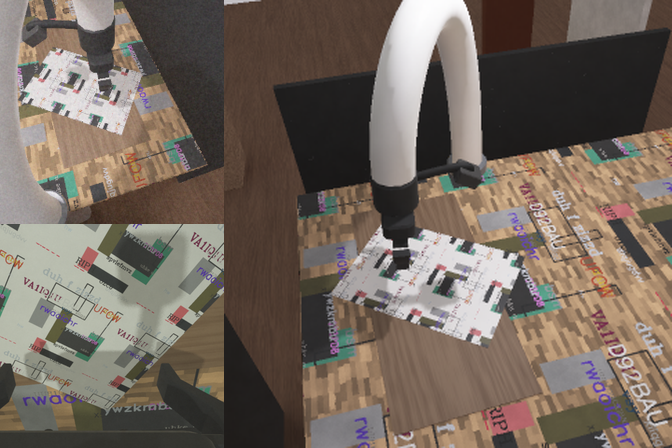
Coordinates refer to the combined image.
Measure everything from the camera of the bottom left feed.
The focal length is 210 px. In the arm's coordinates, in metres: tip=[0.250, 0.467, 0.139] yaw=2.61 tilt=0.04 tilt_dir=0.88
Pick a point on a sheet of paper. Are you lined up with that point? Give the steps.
Sheet of paper: pixel (93, 300)
Going straight down, the gripper lands at: (86, 325)
Offset right in the image ≈ 0.007 m
Offset up in the image ≈ 0.029 m
Image right, in the arm's axes = (cos(yaw), sin(yaw)) = (cos(2.61), sin(2.61)) = (-0.862, 0.507)
Image up, in the arm's axes = (-sin(yaw), cos(yaw)) = (-0.507, -0.862)
Move = offset right × image right + offset up × image up = 0.007 × (-0.862, 0.507) + 0.029 × (-0.507, -0.862) = (-0.021, -0.021) m
Goal = tip + move = (0.250, 0.467) + (-0.021, -0.021) = (0.229, 0.446) m
Length of the move = √((-0.021)² + (-0.021)²) = 0.030 m
Lined up (within 0.02 m)? 0.030 ≥ 0.02, so no
